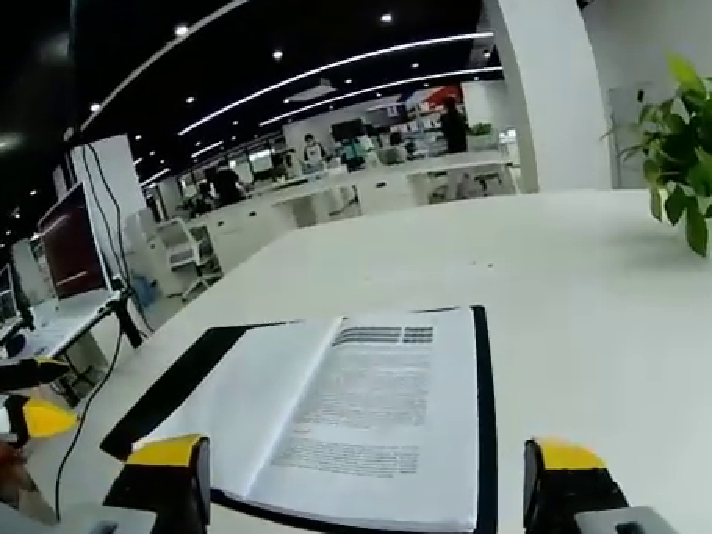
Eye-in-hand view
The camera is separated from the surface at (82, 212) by 48 cm.
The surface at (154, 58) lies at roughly 237 cm from the camera.
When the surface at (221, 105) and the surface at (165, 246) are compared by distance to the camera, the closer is the surface at (165, 246).
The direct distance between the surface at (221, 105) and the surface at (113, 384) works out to 541 cm.
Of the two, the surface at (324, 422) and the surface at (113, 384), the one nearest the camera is the surface at (324, 422).
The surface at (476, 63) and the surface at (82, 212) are 704 cm apart.
